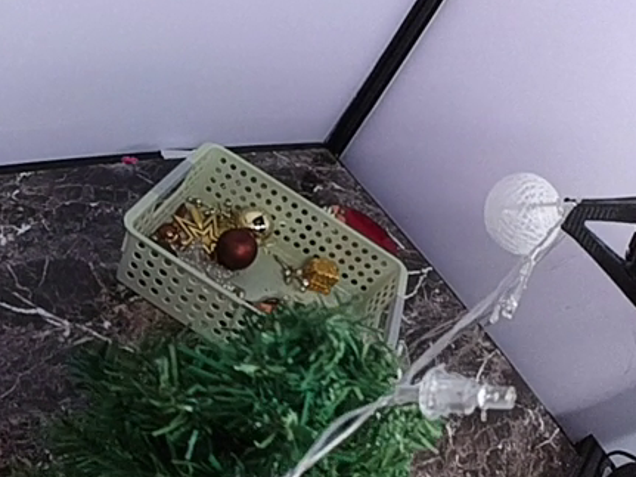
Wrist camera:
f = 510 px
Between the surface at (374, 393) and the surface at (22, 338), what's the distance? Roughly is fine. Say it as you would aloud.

Fourteen inches

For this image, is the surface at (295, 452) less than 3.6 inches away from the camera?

Nope

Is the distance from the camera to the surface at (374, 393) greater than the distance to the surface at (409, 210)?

Nope

